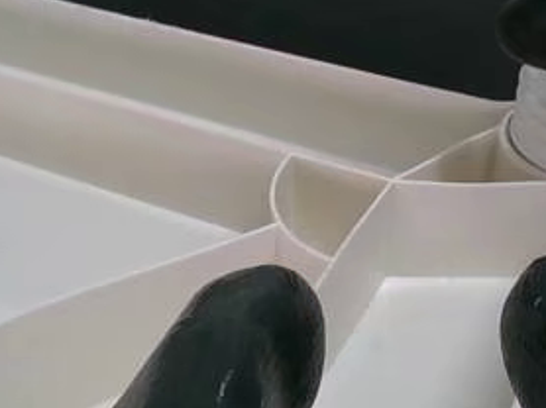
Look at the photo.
Q1. Straight-line distance, the spot at pixel x=452, y=163 to the spot at pixel x=18, y=391? Answer in m. Roughly is fine. Answer in a sentence.
A1. A straight line from the spot at pixel x=452, y=163 to the spot at pixel x=18, y=391 would be 0.13 metres long.

Q2. depth of the spot at pixel x=18, y=391
Answer in m. Roughly is fine. Answer in a sentence.
A2. From the viewpoint of this photo, the spot at pixel x=18, y=391 is 0.18 metres away.

Q3. the depth at the spot at pixel x=387, y=134? Answer in m. Roughly is fine. Answer in a sentence.
A3. The distance between the lens and the spot at pixel x=387, y=134 is 0.25 metres.

